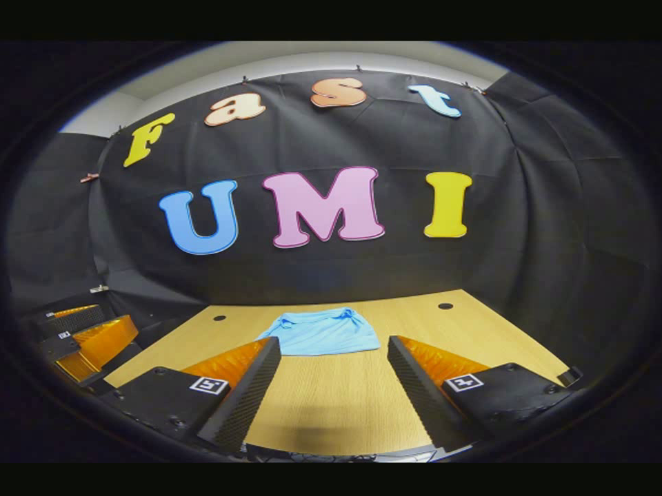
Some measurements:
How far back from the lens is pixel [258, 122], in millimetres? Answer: Approx. 523 mm.
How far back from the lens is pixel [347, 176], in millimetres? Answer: Approx. 613 mm.
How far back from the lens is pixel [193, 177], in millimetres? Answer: Approx. 591 mm.
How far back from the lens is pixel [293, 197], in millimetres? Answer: Approx. 640 mm.
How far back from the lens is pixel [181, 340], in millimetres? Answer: Approx. 596 mm.
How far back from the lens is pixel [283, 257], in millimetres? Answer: Approx. 736 mm.
